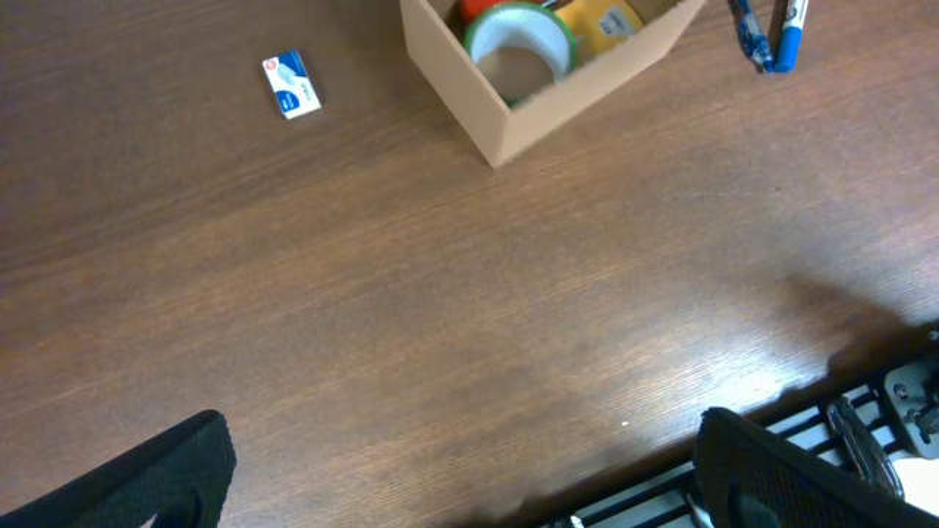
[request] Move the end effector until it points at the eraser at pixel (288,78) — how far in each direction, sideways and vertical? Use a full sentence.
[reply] For a straight-on approach to the eraser at pixel (288,78), shift the end effector 15.3 cm left and 3.8 cm up.
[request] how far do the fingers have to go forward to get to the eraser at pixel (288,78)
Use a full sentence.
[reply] Projected onto the approach axis, the distance from the fingertips to the eraser at pixel (288,78) comes to 35.6 cm.
